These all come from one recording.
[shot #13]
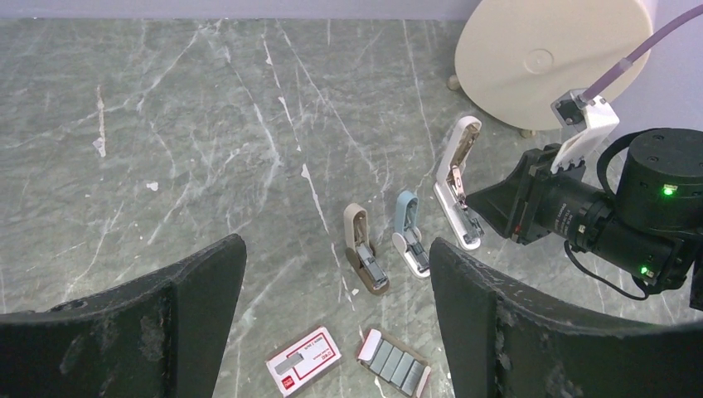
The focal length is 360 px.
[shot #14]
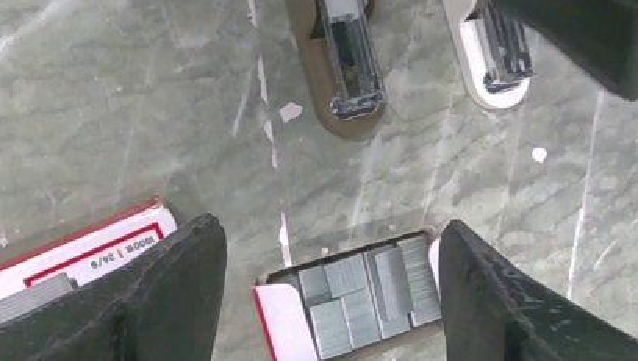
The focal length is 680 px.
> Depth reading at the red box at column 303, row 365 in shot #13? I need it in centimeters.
35.2cm
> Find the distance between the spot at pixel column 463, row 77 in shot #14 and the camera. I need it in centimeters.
27.4cm
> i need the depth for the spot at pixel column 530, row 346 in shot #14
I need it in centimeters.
8.0cm
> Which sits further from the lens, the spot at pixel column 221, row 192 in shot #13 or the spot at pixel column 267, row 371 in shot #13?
the spot at pixel column 221, row 192 in shot #13
